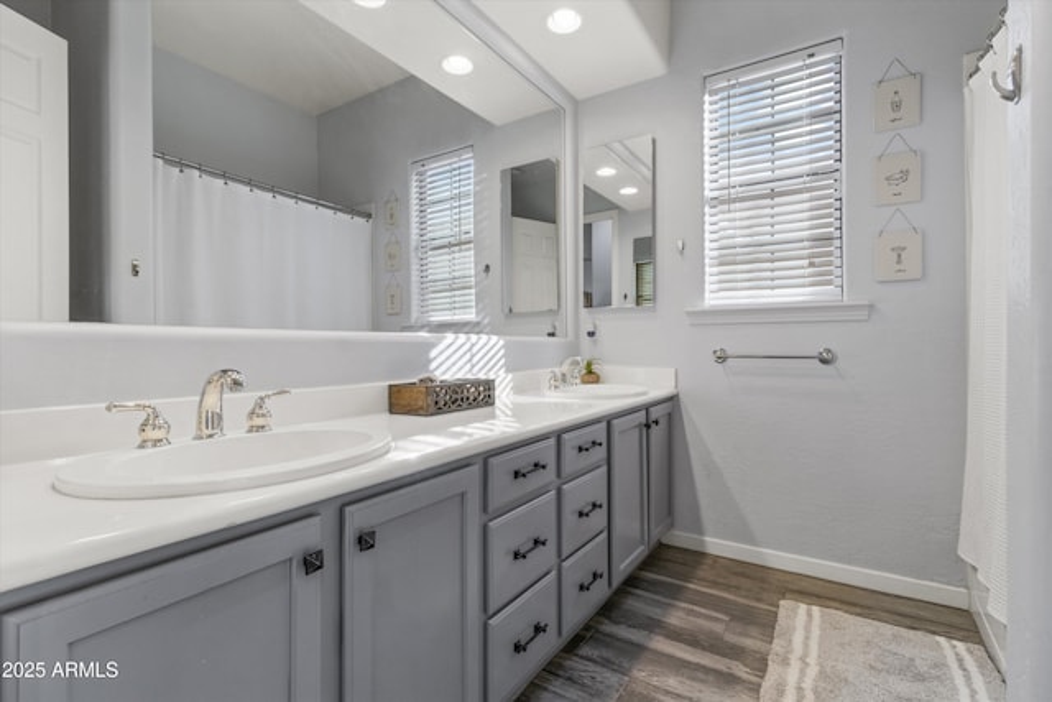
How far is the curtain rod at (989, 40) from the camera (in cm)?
157.8
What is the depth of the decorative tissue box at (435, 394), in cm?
159.7
